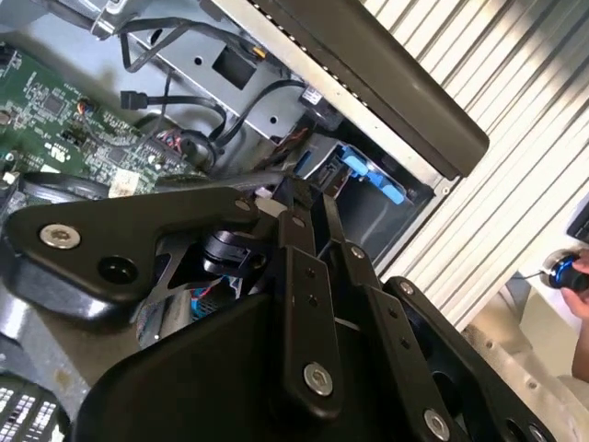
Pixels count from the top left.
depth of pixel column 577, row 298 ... 61.5 cm
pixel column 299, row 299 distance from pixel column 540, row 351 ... 94.1 cm
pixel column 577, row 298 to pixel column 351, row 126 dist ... 62.8 cm
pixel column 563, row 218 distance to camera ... 46.4 cm
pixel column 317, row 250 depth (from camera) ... 13.3 cm
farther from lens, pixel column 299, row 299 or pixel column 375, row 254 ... pixel column 375, row 254
